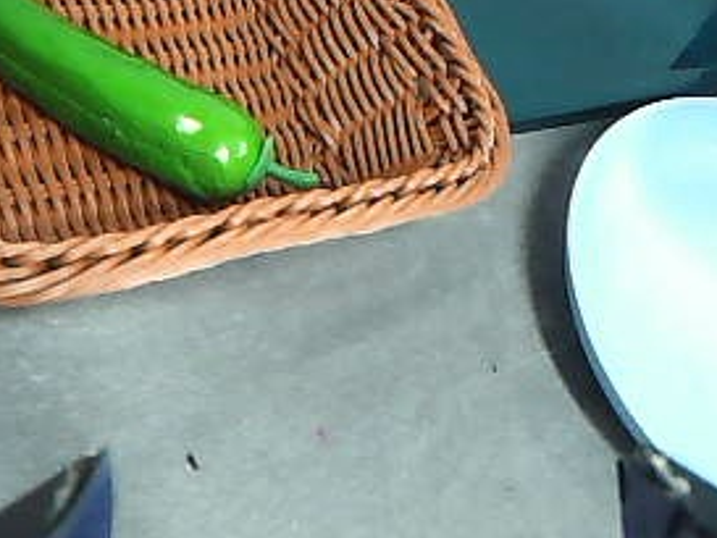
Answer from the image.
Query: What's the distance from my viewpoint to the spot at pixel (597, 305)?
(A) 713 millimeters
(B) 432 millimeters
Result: B
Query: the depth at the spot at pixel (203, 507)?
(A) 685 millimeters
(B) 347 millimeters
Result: B
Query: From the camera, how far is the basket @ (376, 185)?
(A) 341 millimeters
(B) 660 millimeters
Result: A
